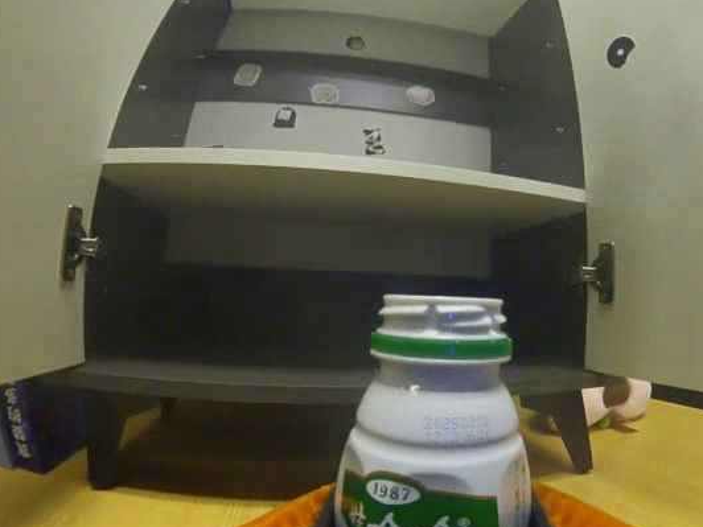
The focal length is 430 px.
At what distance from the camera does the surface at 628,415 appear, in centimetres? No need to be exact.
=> approximately 49 centimetres
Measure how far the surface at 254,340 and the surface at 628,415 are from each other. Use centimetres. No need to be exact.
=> approximately 57 centimetres
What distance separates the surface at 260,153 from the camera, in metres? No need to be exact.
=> approximately 0.34 metres
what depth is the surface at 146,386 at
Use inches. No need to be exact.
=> approximately 12 inches
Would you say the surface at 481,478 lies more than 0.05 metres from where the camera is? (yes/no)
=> yes
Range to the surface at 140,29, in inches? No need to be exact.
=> approximately 12 inches
